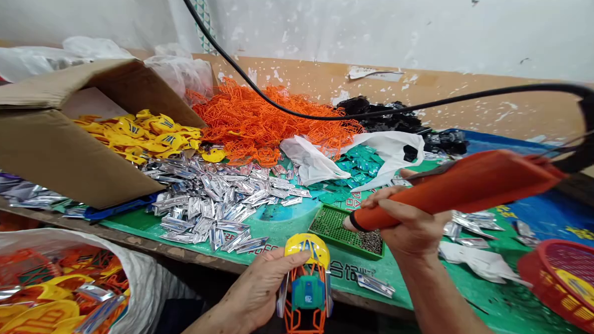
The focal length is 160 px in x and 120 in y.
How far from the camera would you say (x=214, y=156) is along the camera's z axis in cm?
51.8

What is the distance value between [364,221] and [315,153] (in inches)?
10.56

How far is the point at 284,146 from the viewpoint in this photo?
0.56 meters

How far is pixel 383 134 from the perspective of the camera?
1.628 feet

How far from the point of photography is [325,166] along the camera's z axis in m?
0.41

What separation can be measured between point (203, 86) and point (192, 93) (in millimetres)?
64

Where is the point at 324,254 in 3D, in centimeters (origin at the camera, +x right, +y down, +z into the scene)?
(4.1, 17.0, 22.4)

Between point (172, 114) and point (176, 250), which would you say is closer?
point (176, 250)

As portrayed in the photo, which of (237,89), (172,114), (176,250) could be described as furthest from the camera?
(237,89)

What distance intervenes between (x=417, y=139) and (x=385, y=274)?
0.44 meters

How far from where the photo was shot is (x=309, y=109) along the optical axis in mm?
579

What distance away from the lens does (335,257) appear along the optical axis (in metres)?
0.28

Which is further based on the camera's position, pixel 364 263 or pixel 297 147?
pixel 297 147

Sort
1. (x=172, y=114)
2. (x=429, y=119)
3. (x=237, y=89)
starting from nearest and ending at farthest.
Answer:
(x=172, y=114) → (x=237, y=89) → (x=429, y=119)

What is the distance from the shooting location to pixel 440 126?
0.79 metres

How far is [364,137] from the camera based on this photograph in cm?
50.8

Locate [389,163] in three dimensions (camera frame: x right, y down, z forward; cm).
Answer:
(26.9, -1.5, 45.6)

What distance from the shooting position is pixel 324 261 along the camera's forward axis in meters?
0.22

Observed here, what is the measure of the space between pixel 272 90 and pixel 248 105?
0.691 feet

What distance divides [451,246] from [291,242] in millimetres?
326

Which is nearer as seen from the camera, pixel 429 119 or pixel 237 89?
pixel 237 89

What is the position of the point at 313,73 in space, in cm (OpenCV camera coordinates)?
(7.3, -55.6, 73.5)

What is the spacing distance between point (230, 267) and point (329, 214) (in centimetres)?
21.8
